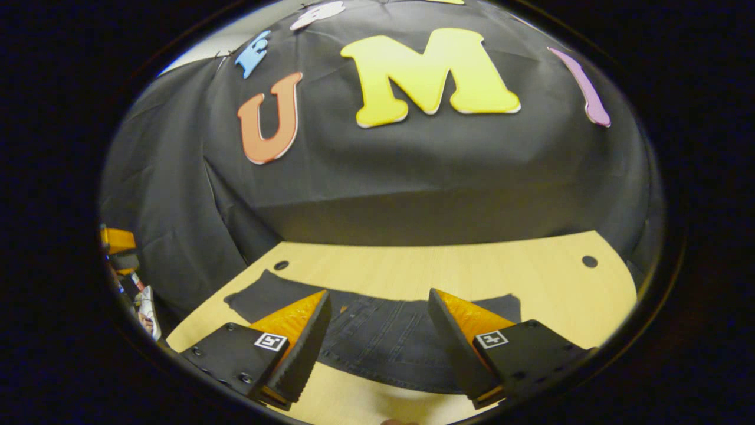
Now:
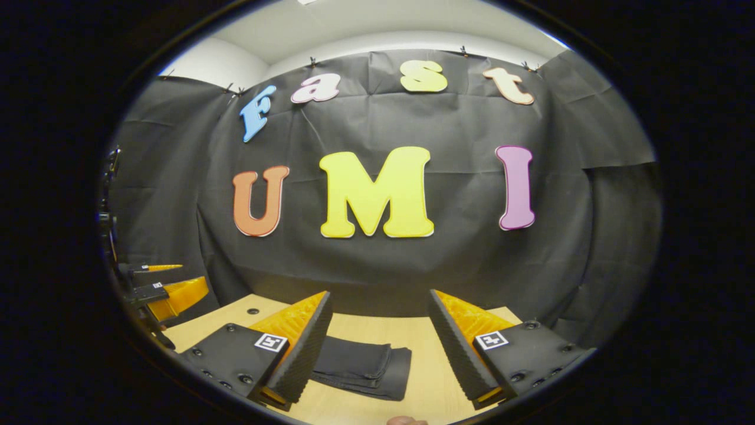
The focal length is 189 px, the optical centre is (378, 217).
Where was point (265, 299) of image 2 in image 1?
[297, 245]
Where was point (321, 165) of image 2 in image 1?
[343, 54]
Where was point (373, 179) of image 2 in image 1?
[419, 52]
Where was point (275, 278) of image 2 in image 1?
[307, 209]
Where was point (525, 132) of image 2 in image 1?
out of view
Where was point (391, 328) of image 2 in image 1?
[473, 263]
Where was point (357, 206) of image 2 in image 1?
[406, 81]
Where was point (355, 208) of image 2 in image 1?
[404, 83]
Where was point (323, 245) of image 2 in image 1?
[363, 140]
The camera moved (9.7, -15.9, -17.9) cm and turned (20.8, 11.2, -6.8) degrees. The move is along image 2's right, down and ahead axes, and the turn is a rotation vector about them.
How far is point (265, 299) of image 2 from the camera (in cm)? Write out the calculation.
In image 1: (297, 245)
Lens distortion: too large to triangulate
Depth ≈ 73.4 cm
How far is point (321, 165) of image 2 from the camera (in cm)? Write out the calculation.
In image 1: (343, 54)
Lens distortion: too large to triangulate
Depth ≈ 63.9 cm
